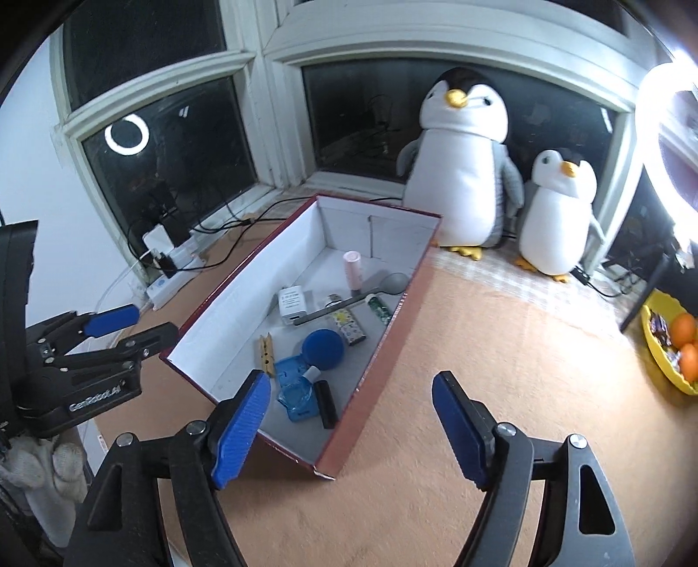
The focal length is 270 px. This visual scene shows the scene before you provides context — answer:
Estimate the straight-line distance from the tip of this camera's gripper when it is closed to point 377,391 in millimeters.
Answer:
135

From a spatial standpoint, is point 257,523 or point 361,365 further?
point 361,365

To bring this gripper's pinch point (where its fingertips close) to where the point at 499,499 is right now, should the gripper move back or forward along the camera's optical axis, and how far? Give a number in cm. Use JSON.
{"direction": "back", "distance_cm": 8.6}

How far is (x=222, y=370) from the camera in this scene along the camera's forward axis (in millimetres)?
307

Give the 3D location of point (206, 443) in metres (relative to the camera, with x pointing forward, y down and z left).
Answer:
(0.066, 0.043, 0.045)

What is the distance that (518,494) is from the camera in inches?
1.71

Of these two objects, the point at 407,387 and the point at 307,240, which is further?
the point at 307,240

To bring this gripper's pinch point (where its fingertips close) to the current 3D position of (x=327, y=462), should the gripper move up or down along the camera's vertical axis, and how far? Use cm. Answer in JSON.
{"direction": "down", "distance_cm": 7.9}

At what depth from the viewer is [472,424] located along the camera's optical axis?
0.239ft

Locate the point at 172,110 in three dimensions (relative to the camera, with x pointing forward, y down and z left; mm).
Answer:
(334, -375, 344)

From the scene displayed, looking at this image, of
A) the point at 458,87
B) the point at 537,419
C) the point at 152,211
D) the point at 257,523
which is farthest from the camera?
the point at 152,211

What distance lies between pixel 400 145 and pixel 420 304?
36.6cm

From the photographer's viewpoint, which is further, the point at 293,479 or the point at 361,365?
the point at 361,365

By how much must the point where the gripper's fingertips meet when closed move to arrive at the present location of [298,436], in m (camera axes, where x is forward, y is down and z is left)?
(0.125, 0.104, 0.055)

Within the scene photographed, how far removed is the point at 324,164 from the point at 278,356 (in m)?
0.52

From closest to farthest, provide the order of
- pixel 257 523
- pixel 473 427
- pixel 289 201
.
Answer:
pixel 473 427
pixel 257 523
pixel 289 201

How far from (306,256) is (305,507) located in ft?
1.12

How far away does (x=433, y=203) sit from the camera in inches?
14.87

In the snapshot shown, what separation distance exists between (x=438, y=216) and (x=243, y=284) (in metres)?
0.25

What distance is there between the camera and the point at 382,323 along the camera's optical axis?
13.37 inches

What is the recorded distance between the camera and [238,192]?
58.6 cm

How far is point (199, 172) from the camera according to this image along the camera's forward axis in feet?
1.52

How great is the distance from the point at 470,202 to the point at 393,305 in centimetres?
19.2

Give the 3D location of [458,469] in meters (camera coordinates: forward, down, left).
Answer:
(0.217, 0.166, -0.108)

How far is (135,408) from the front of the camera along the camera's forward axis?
0.28 metres

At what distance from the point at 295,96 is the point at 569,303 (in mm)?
682

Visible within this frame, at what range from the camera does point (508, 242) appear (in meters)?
0.43
